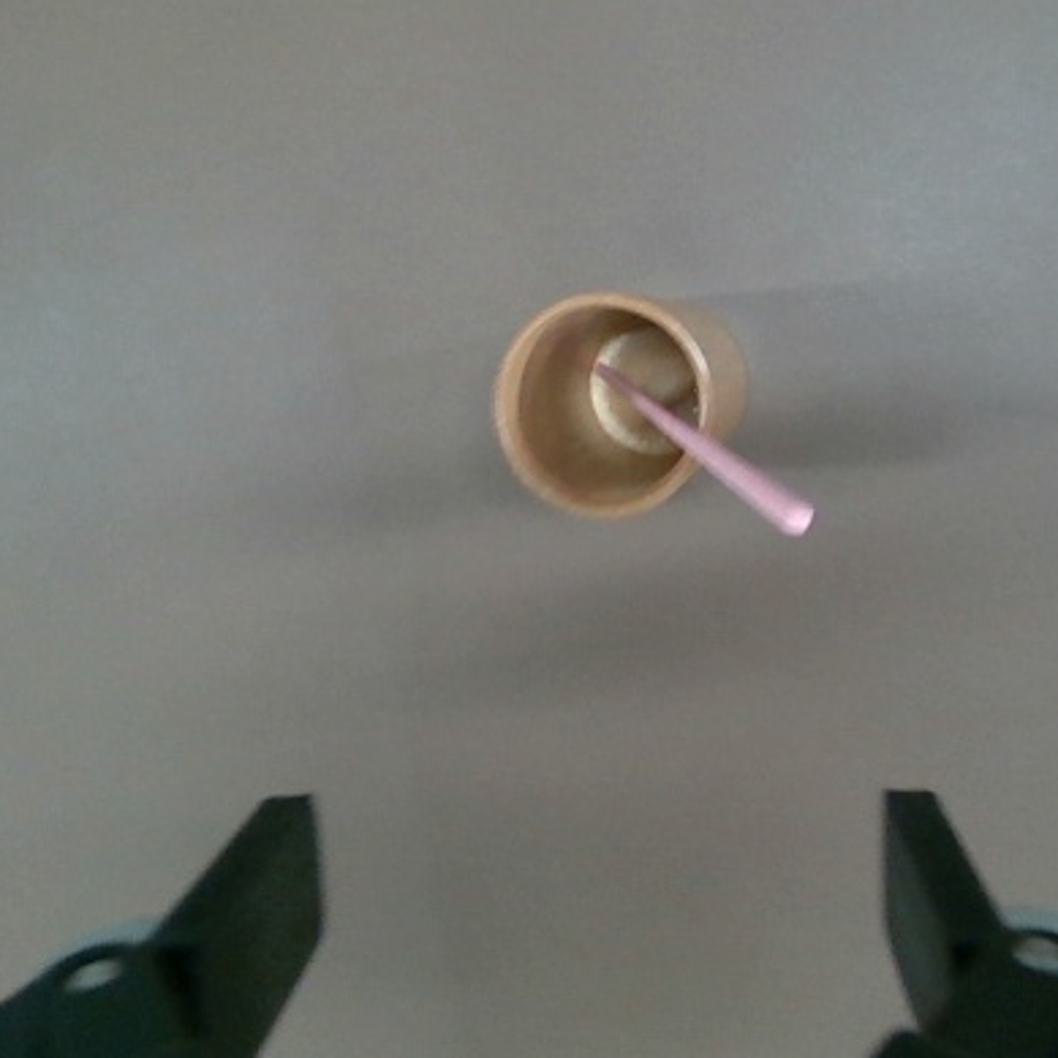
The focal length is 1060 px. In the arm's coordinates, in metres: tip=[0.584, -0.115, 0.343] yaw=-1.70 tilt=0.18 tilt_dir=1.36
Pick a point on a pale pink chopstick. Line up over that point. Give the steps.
Pale pink chopstick: at (768, 499)
Going straight down, the gripper lands at: (773, 488)
Gap right in the picture ≈ 0.012 m
Gap up in the picture ≈ 0.024 m
Picture right, in the arm's axes = (cos(yaw), sin(yaw)) = (cos(-1.70), sin(-1.70)) = (-0.129, -0.992)
Picture up, in the arm's axes = (-sin(yaw), cos(yaw)) = (0.992, -0.129)
Move = gap right · picture right + gap up · picture up = 0.012 · (-0.129, -0.992) + 0.024 · (0.992, -0.129) = (0.022, -0.015) m
Target = tip + move = (0.584, -0.115) + (0.022, -0.015) = (0.606, -0.130) m
Length of the move = √(0.022² + (-0.015)²) = 0.027 m
Lined up to begin with (within 0.02 m)? 0.027 ≥ 0.02, so no
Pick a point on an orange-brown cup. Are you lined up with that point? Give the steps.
Orange-brown cup: at (575, 439)
Going straight down, the gripper lands at: (773, 488)
Gap right in the picture ≈ -0.086 m
Gap up in the picture ≈ 0.027 m
Picture right, in the arm's axes = (cos(yaw), sin(yaw)) = (cos(-1.70), sin(-1.70)) = (-0.129, -0.992)
Picture up, in the arm's axes = (-sin(yaw), cos(yaw)) = (0.992, -0.129)
Move = gap right · picture right + gap up · picture up = -0.086 · (-0.129, -0.992) + 0.027 · (0.992, -0.129) = (0.038, 0.082) m
Target = tip + move = (0.584, -0.115) + (0.038, 0.082) = (0.622, -0.033) m
Length of the move = √(0.038² + 0.082²) = 0.090 m
Lined up (within 0.02 m)? 0.090 ≥ 0.02, so no
